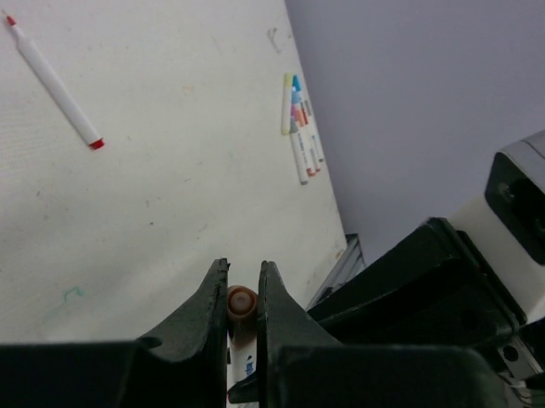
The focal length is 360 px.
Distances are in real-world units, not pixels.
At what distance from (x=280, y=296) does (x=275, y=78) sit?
56.2 centimetres

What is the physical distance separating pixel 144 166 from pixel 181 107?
0.093m

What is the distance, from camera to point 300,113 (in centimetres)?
65.7

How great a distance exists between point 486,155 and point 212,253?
0.534 meters

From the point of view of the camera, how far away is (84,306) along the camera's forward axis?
11.45 inches

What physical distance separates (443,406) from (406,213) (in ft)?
2.554

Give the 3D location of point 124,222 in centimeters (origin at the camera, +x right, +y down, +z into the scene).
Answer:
(-13.6, 1.7, 33.1)

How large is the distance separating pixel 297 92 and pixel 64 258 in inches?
19.58

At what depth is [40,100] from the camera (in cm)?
28.0

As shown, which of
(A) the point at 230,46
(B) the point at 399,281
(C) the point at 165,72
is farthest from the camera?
(A) the point at 230,46

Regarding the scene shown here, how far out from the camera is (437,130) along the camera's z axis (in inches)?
26.64

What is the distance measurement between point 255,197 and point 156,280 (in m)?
0.204

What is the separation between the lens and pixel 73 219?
0.957ft

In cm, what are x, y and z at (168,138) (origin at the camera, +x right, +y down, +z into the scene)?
(-11.3, -7.1, 39.0)

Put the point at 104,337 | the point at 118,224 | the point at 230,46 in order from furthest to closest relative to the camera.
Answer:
the point at 230,46 > the point at 118,224 > the point at 104,337

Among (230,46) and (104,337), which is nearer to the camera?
(104,337)

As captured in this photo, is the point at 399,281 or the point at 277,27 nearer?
the point at 399,281

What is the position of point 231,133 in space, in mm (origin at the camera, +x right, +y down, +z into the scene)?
(-56, -95, 487)

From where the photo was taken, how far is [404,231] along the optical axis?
77.8 cm

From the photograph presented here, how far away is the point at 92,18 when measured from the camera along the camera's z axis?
1.072ft

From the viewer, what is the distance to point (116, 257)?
0.321 m

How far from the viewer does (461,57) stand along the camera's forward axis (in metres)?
0.620
